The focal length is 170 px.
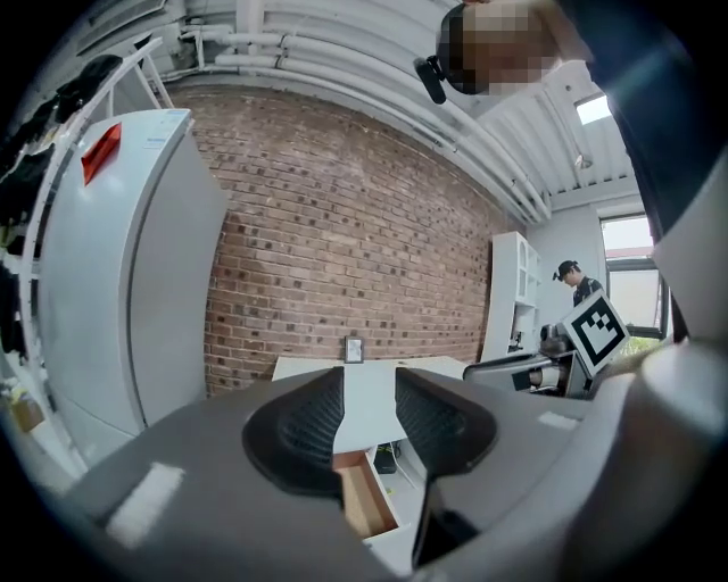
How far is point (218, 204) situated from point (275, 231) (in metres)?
0.29

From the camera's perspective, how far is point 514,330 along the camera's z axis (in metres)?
1.53

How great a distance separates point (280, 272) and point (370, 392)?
68.7cm

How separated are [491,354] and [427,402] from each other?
5.616 ft

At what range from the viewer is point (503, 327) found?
1.23 meters

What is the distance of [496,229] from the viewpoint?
5.077 feet

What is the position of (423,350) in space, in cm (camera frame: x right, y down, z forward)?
(40.7, 45.3, 115.2)

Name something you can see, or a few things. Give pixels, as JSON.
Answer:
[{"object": "drawer", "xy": [362, 496]}]

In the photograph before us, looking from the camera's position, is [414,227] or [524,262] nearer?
[414,227]

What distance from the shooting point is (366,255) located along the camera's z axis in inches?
38.20

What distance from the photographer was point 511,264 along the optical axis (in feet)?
4.03

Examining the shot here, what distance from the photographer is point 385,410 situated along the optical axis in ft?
1.67

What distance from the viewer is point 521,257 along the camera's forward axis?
1234mm

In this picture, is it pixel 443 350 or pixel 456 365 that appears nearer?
pixel 456 365

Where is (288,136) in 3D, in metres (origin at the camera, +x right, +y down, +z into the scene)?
(-0.465, -0.894, 0.765)

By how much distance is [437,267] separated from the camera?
1.19 metres

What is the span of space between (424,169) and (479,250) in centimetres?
86.2

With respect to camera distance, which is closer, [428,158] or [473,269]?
[428,158]
